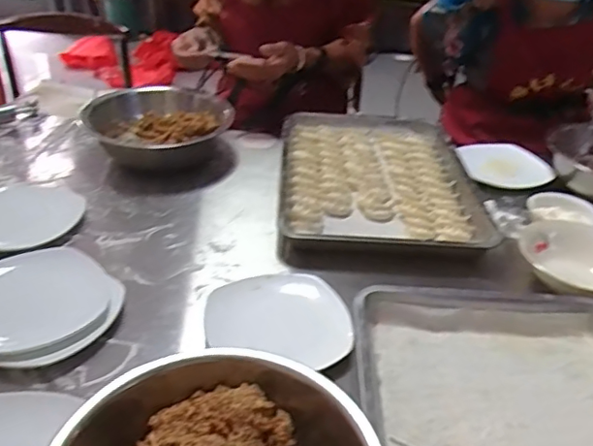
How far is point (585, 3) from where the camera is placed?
1.106 meters

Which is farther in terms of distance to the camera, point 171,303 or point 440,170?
point 440,170

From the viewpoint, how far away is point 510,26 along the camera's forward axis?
120.2 centimetres

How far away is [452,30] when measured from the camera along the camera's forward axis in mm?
1275

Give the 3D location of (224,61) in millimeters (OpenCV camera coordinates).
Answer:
(-150, -336, 1159)

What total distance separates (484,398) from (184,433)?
0.338 m

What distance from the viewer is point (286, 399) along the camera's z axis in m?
0.570

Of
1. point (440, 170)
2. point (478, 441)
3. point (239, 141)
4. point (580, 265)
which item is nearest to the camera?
point (478, 441)

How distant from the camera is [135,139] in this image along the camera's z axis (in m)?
1.136

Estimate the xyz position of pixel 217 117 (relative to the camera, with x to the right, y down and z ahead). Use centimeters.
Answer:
(-15.6, -20.8, 109.8)

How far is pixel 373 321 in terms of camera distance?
714mm

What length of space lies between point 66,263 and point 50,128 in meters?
0.521

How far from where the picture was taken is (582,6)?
3.650 feet

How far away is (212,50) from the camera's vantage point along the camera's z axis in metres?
1.147

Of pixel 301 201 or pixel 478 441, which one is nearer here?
pixel 478 441

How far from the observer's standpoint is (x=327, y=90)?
1.363 m

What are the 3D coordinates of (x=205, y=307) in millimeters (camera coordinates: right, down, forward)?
(-117, 109, 718)

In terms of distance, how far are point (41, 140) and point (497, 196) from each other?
2.905ft

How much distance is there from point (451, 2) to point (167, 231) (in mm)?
831

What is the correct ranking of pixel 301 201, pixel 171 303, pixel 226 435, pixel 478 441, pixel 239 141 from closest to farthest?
1. pixel 226 435
2. pixel 478 441
3. pixel 171 303
4. pixel 301 201
5. pixel 239 141

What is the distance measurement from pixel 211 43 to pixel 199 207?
418 millimetres

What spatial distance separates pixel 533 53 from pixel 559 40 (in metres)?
0.060

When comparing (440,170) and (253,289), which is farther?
(440,170)
